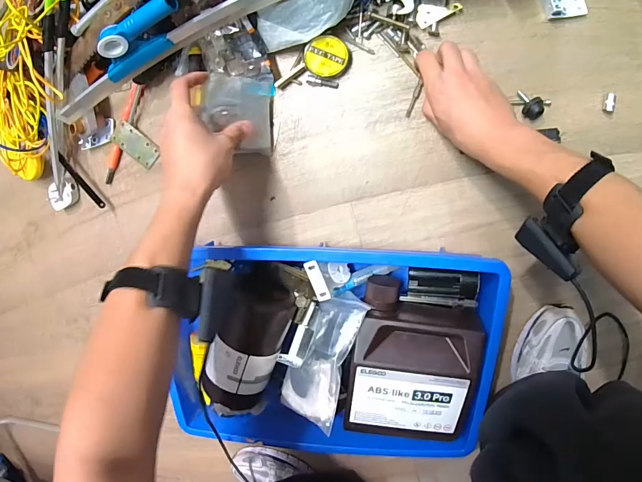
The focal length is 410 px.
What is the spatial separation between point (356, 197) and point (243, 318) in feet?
0.655

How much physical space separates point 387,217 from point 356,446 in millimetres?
310

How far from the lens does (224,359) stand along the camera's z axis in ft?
1.582

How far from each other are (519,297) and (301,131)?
1.168 ft

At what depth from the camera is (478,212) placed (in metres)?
0.475

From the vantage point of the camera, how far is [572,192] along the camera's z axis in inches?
11.34

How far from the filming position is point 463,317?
0.468 m

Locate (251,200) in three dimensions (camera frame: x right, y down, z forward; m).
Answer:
(-0.089, -0.052, 0.519)

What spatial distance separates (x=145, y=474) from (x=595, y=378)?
2.064 feet

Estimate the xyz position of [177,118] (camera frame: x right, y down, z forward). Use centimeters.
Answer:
(-14.2, -12.5, 37.5)

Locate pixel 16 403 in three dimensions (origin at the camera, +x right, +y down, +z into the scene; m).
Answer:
(-0.784, 0.367, 0.756)

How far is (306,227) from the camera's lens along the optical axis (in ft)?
1.707

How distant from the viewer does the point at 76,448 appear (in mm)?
226

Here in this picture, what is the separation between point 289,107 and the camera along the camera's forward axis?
0.484 m

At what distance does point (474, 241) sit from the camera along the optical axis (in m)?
0.487

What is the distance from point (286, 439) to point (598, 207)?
49.3 cm

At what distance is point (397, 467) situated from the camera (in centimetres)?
60.9
